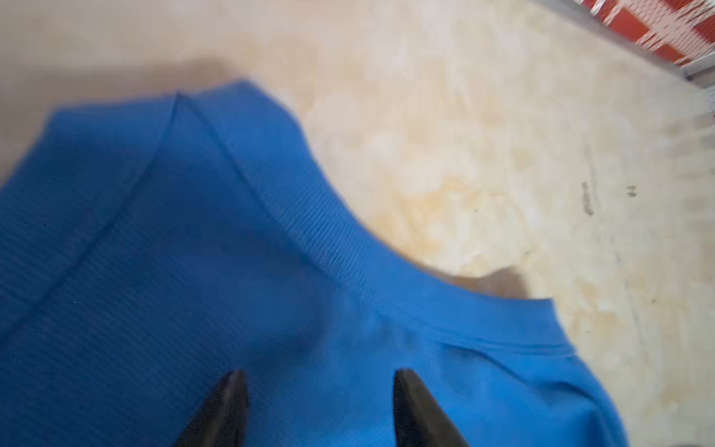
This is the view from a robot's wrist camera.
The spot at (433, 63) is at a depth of 19.0 centimeters.
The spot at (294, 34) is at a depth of 14.0 centimeters.
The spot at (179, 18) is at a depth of 11.2 centimeters.
